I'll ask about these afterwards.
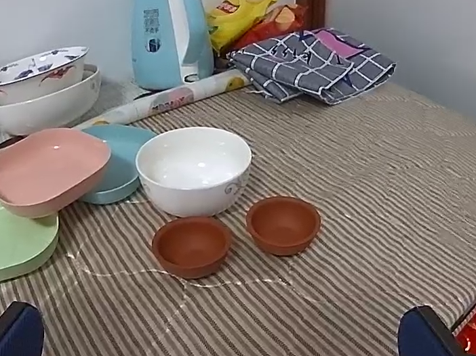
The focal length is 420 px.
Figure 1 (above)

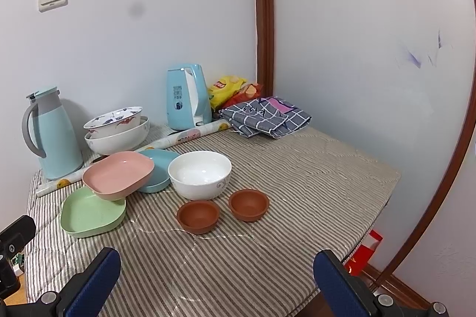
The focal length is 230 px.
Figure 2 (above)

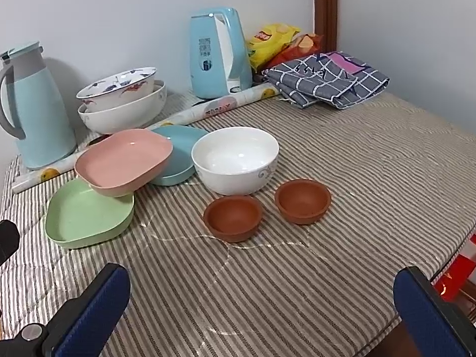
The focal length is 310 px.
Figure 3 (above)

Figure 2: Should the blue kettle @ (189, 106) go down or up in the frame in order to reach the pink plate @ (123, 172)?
down

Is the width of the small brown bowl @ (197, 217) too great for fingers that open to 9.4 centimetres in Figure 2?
no

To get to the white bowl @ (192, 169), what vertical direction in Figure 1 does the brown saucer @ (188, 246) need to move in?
up

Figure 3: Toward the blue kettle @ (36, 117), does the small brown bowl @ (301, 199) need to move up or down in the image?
up

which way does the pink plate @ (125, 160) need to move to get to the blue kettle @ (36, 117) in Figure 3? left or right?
left

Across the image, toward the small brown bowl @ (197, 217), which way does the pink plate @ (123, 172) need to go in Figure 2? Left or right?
right

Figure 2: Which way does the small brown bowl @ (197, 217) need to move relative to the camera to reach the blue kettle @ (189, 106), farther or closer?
farther

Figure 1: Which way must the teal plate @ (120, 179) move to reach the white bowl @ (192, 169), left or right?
right

